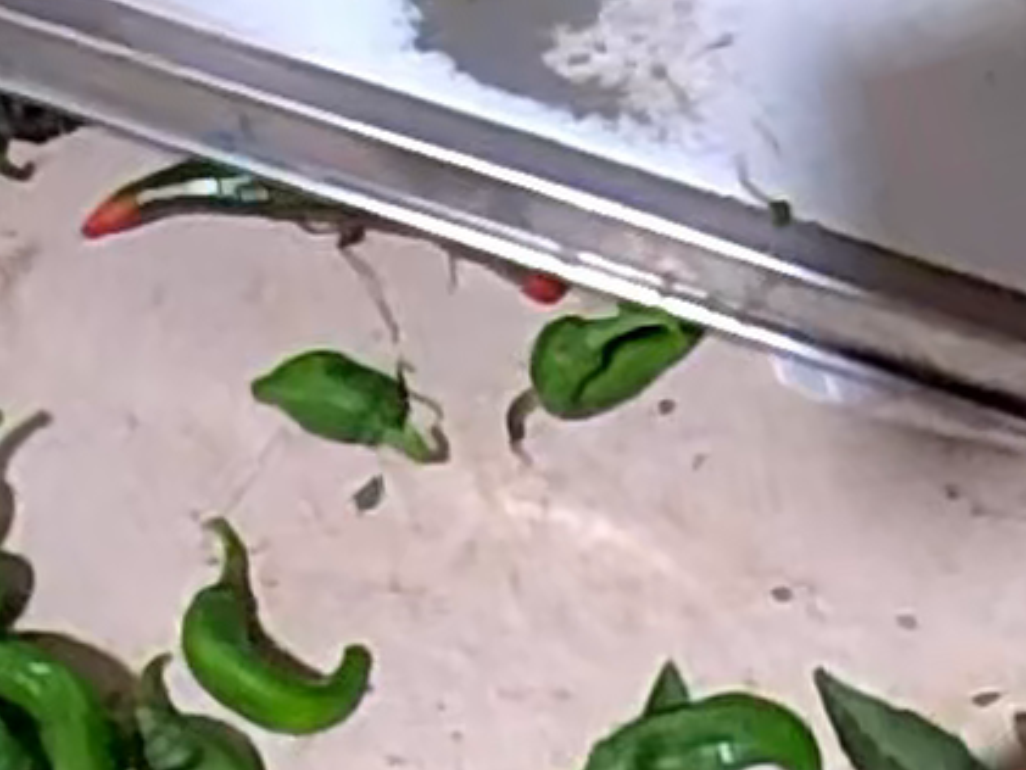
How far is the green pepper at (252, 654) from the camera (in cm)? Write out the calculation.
Edge pixels: (207, 523), (372, 675)
Real size: about 5.5 cm
Apparent size = sqrt((372 - 207)^2 + (675 - 523)^2) = 224 px
Focal length: about 1890 px
Distance = focal length * real size / apparent size = 1890 * 5.5 / 224 = 46.4 cm
